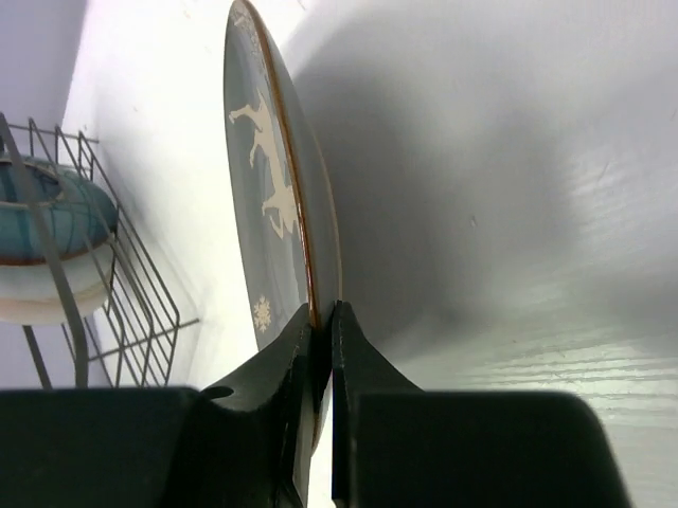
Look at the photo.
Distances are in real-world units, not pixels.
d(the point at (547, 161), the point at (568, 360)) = 80 mm
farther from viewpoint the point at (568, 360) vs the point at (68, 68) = The point at (68, 68)
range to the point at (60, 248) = 480 mm
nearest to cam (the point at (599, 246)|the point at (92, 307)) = The point at (599, 246)
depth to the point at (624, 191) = 144 mm
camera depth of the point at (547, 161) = 162 mm
